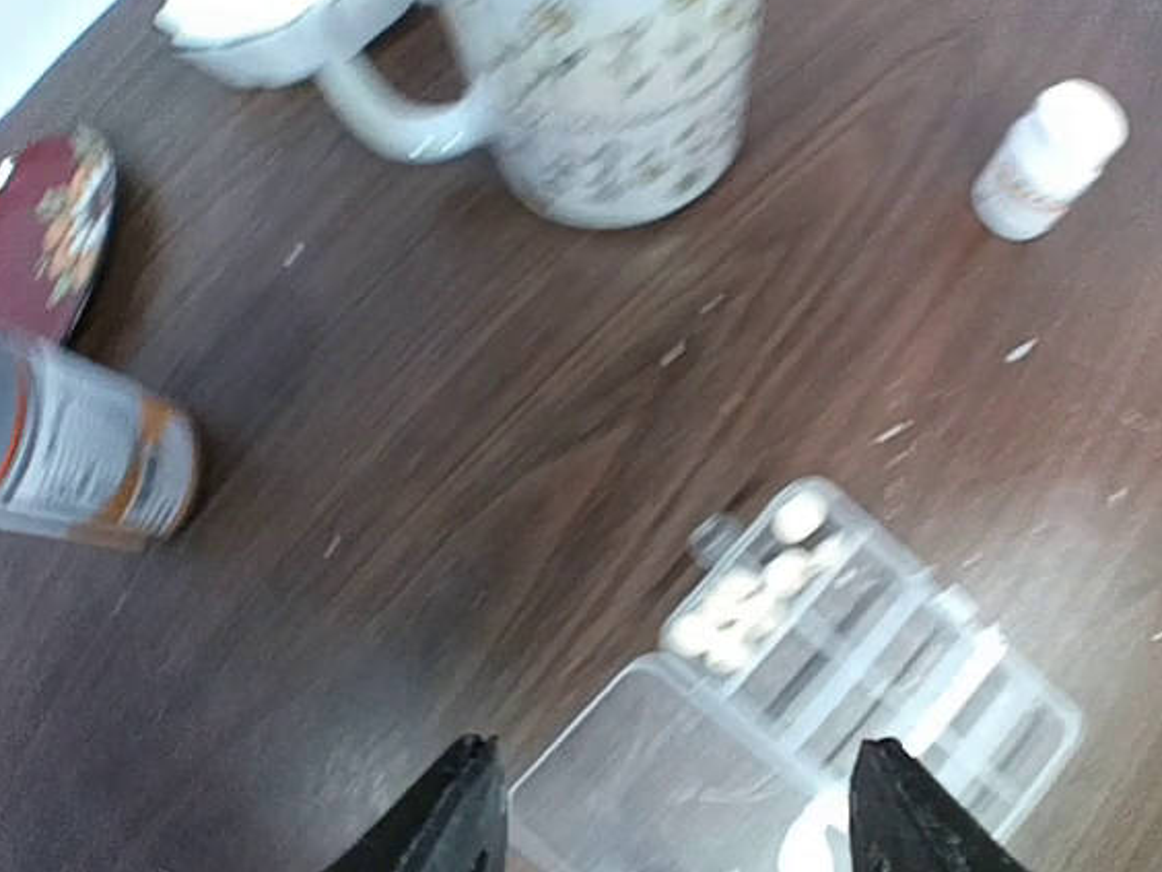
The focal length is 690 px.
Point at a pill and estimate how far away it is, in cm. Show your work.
Position in the image: (802, 514)
Edges: (773, 532), (822, 503)
Size in the image = sqrt((822 - 773)^2 + (532 - 503)^2) = 57 px
Physical size ≈ 1.8 cm
Depth = focal length * physical size / size in the image = 690 * 1.8 / 57 = 21.8 cm
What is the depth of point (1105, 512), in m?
0.21
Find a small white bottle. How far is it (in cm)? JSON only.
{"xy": [1053, 153], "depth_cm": 19.3}
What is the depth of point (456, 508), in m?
0.21
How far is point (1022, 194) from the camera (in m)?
0.21
